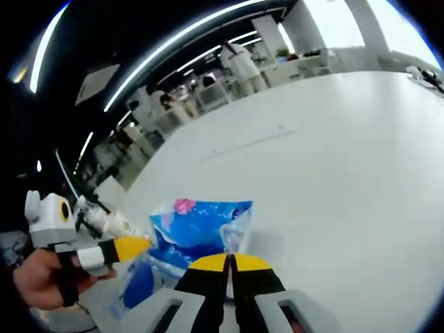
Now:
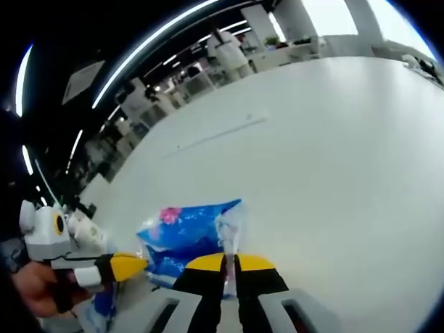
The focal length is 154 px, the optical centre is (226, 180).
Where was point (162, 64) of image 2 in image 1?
[176, 72]
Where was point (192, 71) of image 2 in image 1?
[207, 81]
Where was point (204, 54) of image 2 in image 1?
[218, 64]
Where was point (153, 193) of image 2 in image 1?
[195, 188]
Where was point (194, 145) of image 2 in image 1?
[230, 149]
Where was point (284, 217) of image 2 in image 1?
[321, 197]
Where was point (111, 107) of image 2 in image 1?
[122, 112]
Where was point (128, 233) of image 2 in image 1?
hidden
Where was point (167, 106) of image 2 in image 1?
[181, 114]
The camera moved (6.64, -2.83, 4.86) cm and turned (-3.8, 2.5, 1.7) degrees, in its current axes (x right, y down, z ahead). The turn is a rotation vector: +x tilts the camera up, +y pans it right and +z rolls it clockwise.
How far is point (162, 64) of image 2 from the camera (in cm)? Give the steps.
Match in image 1: (176, 72)
Lens distortion: too large to triangulate
Estimated depth ~ 244.0 cm
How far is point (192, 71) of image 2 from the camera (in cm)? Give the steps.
Match in image 1: (207, 81)
Lens distortion: too large to triangulate
Estimated depth ~ 178.3 cm
